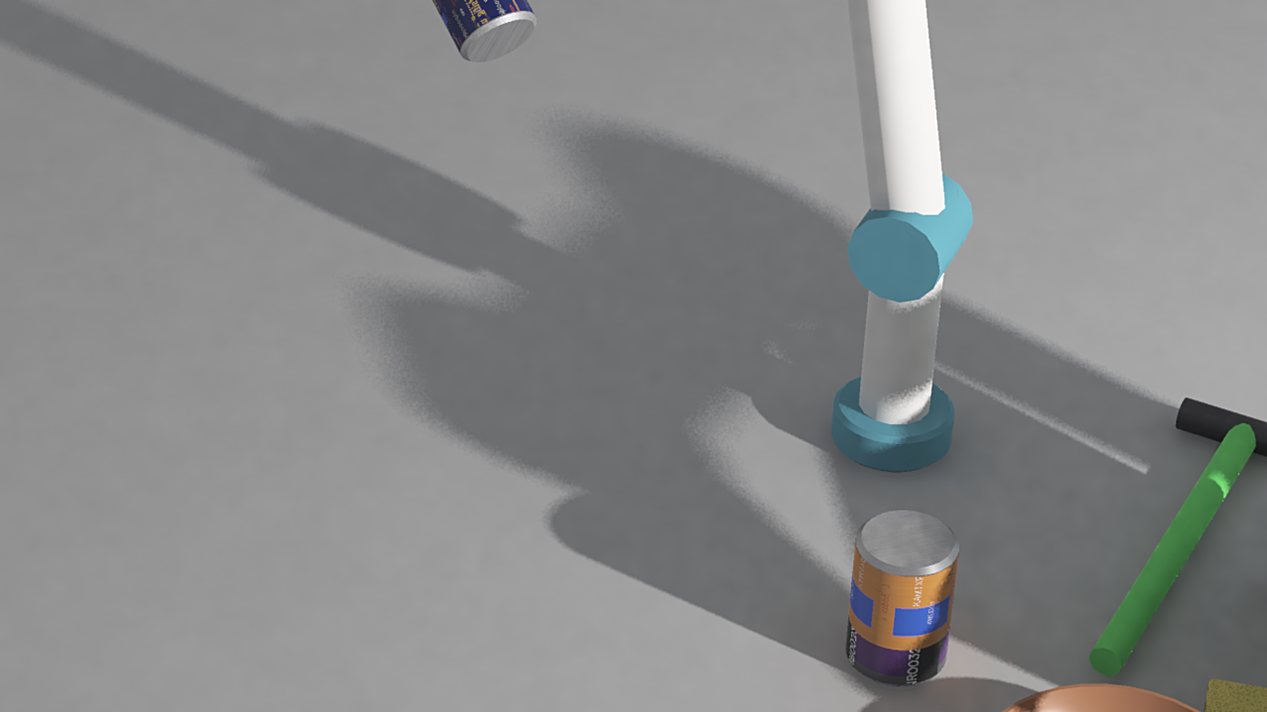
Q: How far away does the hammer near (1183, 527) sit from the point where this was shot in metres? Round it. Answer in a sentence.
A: The hammer near (1183, 527) appears at a camera distance of 2.2 m.
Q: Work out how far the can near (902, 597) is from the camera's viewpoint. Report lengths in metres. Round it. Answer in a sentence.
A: Along the camera's viewing axis, the can near (902, 597) is 2.0 m out.
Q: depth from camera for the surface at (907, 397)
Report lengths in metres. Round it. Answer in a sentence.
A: Along the camera's viewing axis, the surface at (907, 397) is 2.2 m out.
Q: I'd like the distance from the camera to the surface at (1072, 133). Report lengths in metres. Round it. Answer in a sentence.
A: Seen from the camera, the surface at (1072, 133) lies at a depth of 2.7 m.
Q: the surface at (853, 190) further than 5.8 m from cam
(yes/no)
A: no
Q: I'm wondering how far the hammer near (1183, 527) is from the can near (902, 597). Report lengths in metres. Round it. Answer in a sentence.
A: The direct distance between the can near (902, 597) and the hammer near (1183, 527) works out to 0.3 m.
